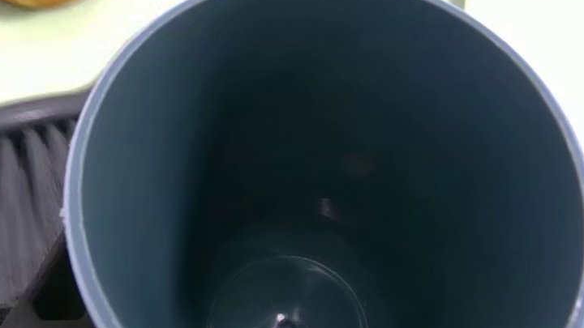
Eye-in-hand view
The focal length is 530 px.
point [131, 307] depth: 2.9 in
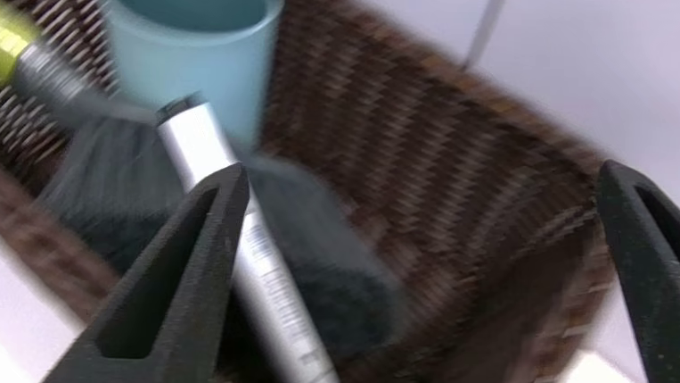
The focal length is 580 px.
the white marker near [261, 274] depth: 8.2 in
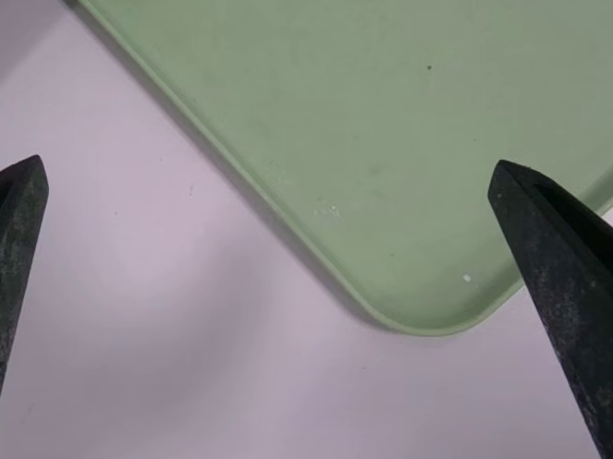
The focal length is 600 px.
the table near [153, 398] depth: 10.2 in
